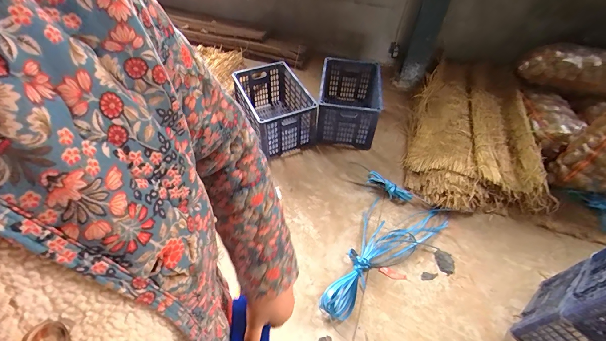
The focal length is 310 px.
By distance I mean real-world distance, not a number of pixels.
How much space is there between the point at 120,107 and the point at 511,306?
1.675m

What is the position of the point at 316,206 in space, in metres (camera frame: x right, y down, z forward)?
(0.072, 0.190, 1.621)

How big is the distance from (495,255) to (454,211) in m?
0.275

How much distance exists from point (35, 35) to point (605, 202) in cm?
229.8

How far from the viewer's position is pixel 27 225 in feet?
0.421

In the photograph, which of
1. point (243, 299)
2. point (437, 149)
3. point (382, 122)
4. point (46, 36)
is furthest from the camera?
point (382, 122)

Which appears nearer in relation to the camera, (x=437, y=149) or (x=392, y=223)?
(x=392, y=223)

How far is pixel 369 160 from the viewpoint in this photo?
1819 millimetres

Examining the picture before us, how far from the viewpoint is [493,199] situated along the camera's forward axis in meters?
1.644

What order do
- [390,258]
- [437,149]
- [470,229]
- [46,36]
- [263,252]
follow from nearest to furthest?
[46,36] → [263,252] → [390,258] → [470,229] → [437,149]

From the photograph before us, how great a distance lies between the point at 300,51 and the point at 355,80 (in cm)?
62.8

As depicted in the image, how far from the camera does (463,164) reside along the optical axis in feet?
5.644

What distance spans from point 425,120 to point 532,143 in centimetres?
58.2

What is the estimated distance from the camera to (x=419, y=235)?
154.5cm

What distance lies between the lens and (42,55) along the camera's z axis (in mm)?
130

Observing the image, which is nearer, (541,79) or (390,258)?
(390,258)

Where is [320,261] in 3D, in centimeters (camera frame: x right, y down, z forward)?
(8.0, 42.5, 142.3)

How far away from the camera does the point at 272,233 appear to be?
16.79 inches

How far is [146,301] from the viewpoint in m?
0.180

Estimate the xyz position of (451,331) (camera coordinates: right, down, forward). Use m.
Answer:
(0.619, 0.669, 1.273)

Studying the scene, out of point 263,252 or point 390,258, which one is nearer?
point 263,252

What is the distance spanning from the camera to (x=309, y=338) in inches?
48.13

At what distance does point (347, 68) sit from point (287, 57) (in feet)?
1.960
